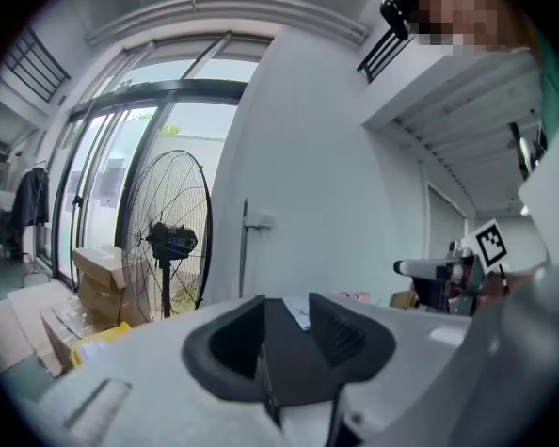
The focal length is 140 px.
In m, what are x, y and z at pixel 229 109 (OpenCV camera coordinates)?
(-0.532, -1.206, 1.227)

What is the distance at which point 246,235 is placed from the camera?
2.708ft

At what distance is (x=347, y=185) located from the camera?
1052mm

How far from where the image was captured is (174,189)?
3.368ft

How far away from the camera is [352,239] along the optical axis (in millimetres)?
1033

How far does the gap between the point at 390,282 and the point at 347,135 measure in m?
1.46

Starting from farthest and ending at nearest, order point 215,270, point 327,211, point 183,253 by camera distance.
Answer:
point 327,211 > point 215,270 > point 183,253

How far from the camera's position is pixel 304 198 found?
96.2 centimetres

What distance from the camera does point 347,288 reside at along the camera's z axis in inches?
39.53

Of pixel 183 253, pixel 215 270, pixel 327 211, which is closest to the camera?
pixel 183 253

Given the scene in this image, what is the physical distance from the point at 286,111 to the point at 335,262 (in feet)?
4.08

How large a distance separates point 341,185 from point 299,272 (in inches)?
28.47

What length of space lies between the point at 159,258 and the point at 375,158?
1793 millimetres

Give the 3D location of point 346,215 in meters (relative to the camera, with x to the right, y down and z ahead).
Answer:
(0.518, -0.059, 1.032)

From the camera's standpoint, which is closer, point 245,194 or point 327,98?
point 245,194

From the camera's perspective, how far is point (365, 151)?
3.720 feet

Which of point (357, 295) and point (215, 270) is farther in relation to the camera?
point (215, 270)

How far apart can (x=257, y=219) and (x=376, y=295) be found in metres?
1.27

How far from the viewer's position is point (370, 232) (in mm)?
1083

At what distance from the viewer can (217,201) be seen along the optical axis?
0.83 meters

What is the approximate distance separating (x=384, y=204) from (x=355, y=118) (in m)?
0.92

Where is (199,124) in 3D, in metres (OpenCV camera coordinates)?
(-0.807, -0.996, 1.153)

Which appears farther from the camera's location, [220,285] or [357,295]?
[220,285]
